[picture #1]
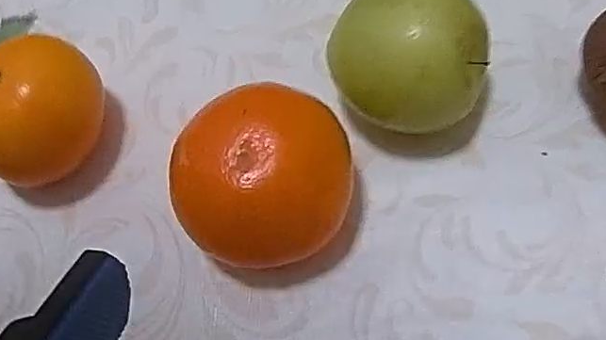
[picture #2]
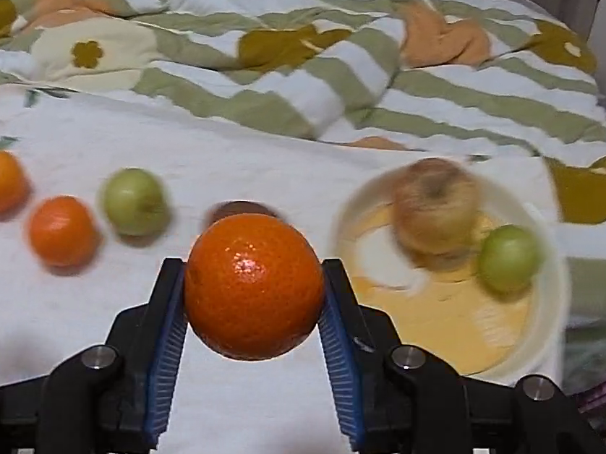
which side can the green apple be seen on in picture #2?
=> left
